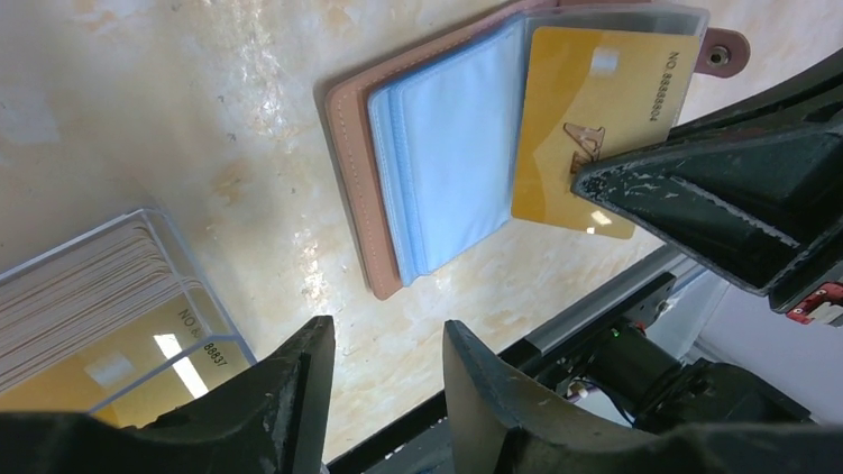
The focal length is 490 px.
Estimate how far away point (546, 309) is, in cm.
35.5
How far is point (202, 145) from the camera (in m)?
0.143
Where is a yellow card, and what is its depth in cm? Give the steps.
Location: (585, 101)
Edges: (522, 119), (664, 138)
Size in pixels = sqrt((664 - 522)^2 + (138 - 119)^2) = 143 px
Actual size ≈ 5.3 cm
Depth = focal length * actual size / size in pixels = 490 * 5.3 / 143 = 18.2 cm
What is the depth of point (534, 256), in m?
0.300
